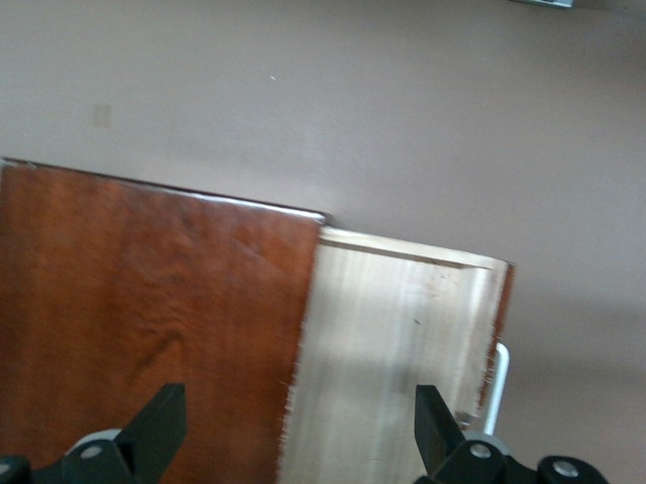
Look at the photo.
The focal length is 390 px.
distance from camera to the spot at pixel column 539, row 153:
19.6 inches
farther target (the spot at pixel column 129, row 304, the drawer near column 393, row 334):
the drawer near column 393, row 334
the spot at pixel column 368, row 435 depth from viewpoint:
16.2 inches
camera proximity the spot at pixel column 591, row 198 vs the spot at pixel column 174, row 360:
the spot at pixel column 174, row 360
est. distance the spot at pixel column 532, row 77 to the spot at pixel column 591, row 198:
6.8 inches
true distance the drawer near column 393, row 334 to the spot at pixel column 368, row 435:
4.4 inches
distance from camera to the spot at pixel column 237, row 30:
19.4 inches
